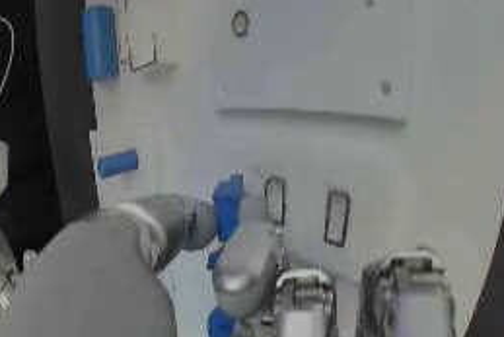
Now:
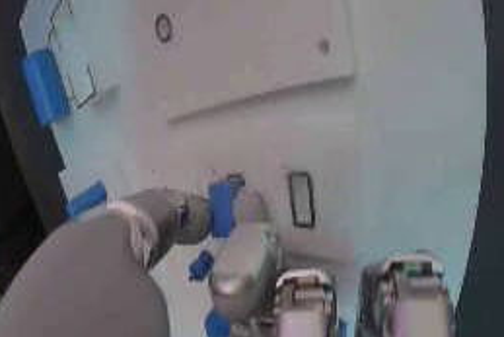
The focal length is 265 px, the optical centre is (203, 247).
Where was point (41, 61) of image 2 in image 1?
[101, 17]
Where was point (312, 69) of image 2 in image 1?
[371, 104]
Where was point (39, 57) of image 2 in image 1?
[99, 13]
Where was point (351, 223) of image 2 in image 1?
[377, 252]
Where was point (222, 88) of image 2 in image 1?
[285, 95]
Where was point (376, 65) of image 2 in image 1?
[426, 118]
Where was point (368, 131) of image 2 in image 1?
[408, 173]
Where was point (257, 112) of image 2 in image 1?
[312, 127]
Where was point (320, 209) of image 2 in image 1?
[352, 231]
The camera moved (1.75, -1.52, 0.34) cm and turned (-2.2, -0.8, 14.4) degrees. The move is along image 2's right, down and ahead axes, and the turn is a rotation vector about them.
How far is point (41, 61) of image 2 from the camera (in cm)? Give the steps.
Same point in image 1: (101, 17)
Lens distortion: too large to triangulate
Estimated depth ~ 20.1 cm
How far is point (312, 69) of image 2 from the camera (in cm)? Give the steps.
Same point in image 1: (371, 104)
Lens distortion: too large to triangulate
Estimated depth ~ 8.9 cm
